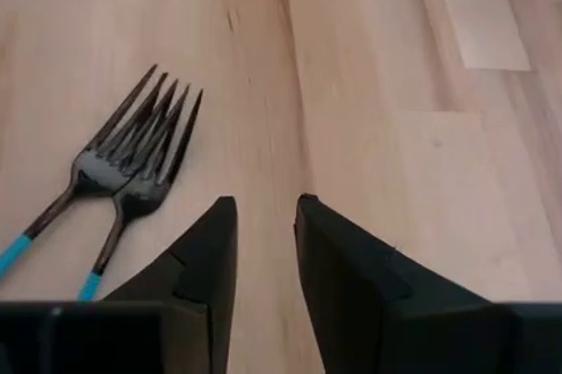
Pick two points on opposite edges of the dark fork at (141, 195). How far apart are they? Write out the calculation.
Physical span: about 1.5 cm
Edges: (124, 185), (159, 205)
Span in pixels = sqrt((159 - 124)^2 + (205 - 185)^2) = 40 px
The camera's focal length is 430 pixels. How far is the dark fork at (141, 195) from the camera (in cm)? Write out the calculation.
Distance = focal length * physical span / span in pixels = 430 * 1.5 / 40 = 16.1 cm
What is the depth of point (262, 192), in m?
0.177
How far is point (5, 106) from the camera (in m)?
0.172
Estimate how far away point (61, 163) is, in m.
0.167
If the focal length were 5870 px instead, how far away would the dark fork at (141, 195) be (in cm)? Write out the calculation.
Distance = focal length * physical span / span in pixels = 5870 * 1.5 / 40 = 220.1 cm
